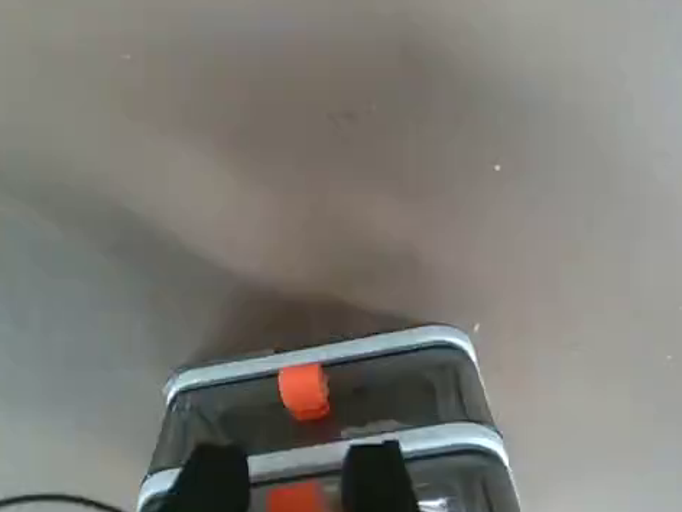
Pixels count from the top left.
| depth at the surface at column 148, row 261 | 20.0 centimetres. |
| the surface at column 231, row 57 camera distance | 16.3 centimetres. |
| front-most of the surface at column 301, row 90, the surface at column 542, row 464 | The surface at column 301, row 90. |
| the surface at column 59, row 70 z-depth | 16.3 centimetres. |
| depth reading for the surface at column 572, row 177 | 18.7 centimetres. |
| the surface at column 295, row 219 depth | 19.2 centimetres. |
